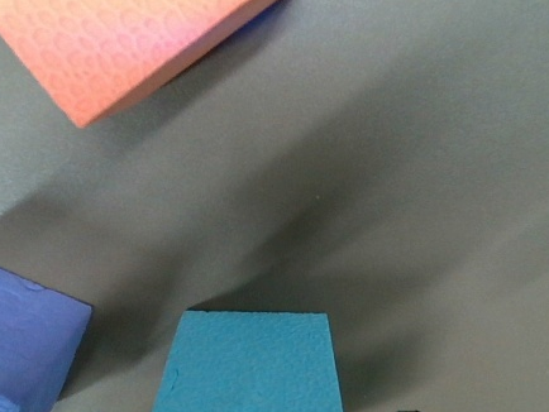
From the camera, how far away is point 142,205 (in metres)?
0.179

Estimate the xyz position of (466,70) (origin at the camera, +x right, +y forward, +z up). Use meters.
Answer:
(0.062, 0.159, 0.044)

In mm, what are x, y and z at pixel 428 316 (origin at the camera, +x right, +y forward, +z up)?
(62, 192, -44)

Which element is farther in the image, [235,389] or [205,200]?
[205,200]

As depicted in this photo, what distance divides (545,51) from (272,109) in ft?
0.292

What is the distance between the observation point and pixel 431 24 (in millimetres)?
155

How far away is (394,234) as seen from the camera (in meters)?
0.180

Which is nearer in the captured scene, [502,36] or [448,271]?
[502,36]

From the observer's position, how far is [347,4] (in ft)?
0.505

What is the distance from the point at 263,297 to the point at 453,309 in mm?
76

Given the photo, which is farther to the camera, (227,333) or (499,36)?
(227,333)

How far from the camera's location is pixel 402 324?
0.634ft

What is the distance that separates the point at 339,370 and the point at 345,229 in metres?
0.065

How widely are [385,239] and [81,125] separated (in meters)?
0.114

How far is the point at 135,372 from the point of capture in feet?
0.673

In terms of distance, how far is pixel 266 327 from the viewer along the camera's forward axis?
0.183m

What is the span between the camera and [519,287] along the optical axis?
0.186 meters

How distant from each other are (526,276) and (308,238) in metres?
0.086

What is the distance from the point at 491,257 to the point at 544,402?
0.081 metres

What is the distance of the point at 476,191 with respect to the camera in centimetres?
17.3

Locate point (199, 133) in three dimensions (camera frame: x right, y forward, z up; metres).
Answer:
(-0.025, 0.169, 0.024)
